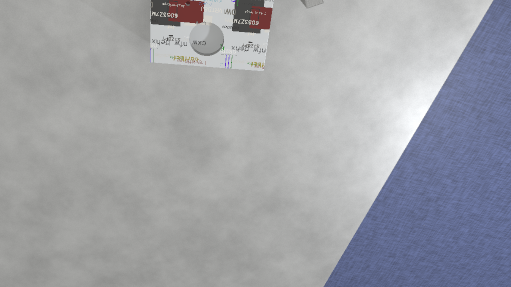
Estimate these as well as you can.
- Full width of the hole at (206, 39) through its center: 1.3 in
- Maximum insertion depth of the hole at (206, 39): 0.3 in
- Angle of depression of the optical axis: 59 deg
